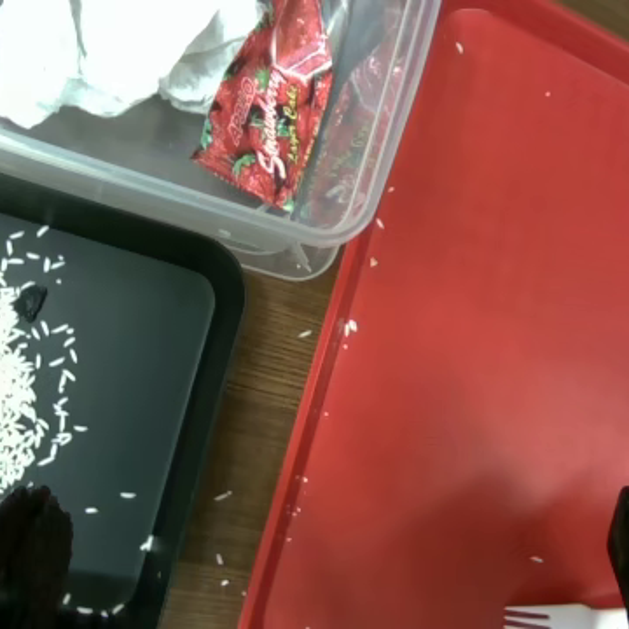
how far to the black tray near column 151, row 296 from the fingertips
In millimeters, please. Answer in a sentence.

The black tray near column 151, row 296 sits 199 mm from the gripper's fingertips.

How far forward until the jaws are level with the red tray near column 561, row 282? In millimeters, please. Answer in a sentence.

The gripper's remaining advance to be level with the red tray near column 561, row 282 is 242 mm.

distance left right from fingers to the red wrapper near column 271, row 98? In millimeters, please. Answer in a sentence.

Compared with the fingertips, the red wrapper near column 271, row 98 sits off to the side by 33 mm to the left.

